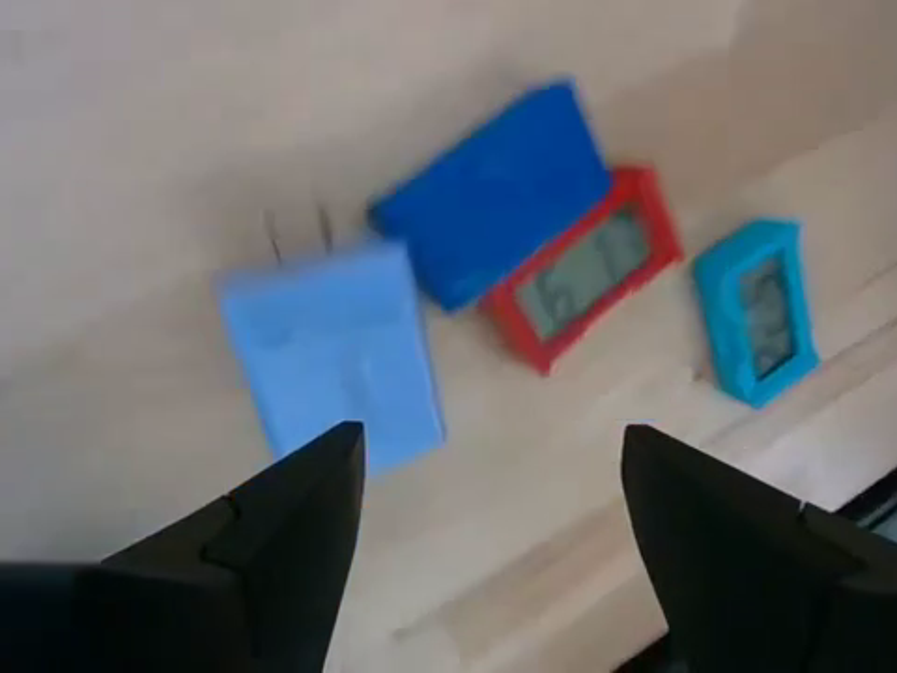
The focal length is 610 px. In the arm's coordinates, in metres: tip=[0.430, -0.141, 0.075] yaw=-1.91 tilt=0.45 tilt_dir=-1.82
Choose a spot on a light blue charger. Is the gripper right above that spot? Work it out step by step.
Light blue charger: at (335, 354)
Where the gripper would land: (391, 365)
Offset right in the picture ~ -0.013 m
Offset up in the picture ~ 0.005 m
Picture right, in the arm's axes = (cos(yaw), sin(yaw)) = (cos(-1.91), sin(-1.91)) = (-0.333, -0.943)
Picture up, in the arm's axes = (-sin(yaw), cos(yaw)) = (0.943, -0.333)
Move = offset right * picture right + offset up * picture up = -0.013 * (-0.333, -0.943) + 0.005 * (0.943, -0.333) = (0.009, 0.011) m
Target = tip + move = (0.430, -0.141) + (0.009, 0.011) = (0.439, -0.130) m
Length of the move = sqrt(0.009**2 + 0.011**2) = 0.014 m
Lined up (within 0.02 m)? 0.014 < 0.02, so yes
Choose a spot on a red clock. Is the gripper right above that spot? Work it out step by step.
Red clock: at (582, 272)
Where the gripper would land: (391, 365)
Offset right in the picture ~ 0.068 m
Offset up in the picture ~ 0.015 m
Picture right, in the arm's axes = (cos(yaw), sin(yaw)) = (cos(-1.91), sin(-1.91)) = (-0.333, -0.943)
Picture up, in the arm's axes = (-sin(yaw), cos(yaw)) = (0.943, -0.333)
Move = offset right * picture right + offset up * picture up = 0.068 * (-0.333, -0.943) + 0.015 * (0.943, -0.333) = (-0.008, -0.069) m
Target = tip + move = (0.430, -0.141) + (-0.008, -0.069) = (0.422, -0.210) m
Length of the move = sqrt((-0.008)**2 + (-0.069)**2) = 0.069 m
Lined up (within 0.02 m)? 0.069 >= 0.02, so no
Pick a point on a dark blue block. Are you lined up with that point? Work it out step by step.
Dark blue block: at (498, 186)
Where the gripper would land: (391, 365)
Offset right in the picture ~ 0.035 m
Offset up in the picture ~ 0.042 m
Picture right, in the arm's axes = (cos(yaw), sin(yaw)) = (cos(-1.91), sin(-1.91)) = (-0.333, -0.943)
Picture up, in the arm's axes = (-sin(yaw), cos(yaw)) = (0.943, -0.333)
Move = offset right * picture right + offset up * picture up = 0.035 * (-0.333, -0.943) + 0.042 * (0.943, -0.333) = (0.028, -0.047) m
Target = tip + move = (0.430, -0.141) + (0.028, -0.047) = (0.458, -0.188) m
Length of the move = sqrt(0.028**2 + (-0.047)**2) = 0.055 m
Lined up (within 0.02 m)? 0.055 >= 0.02, so no
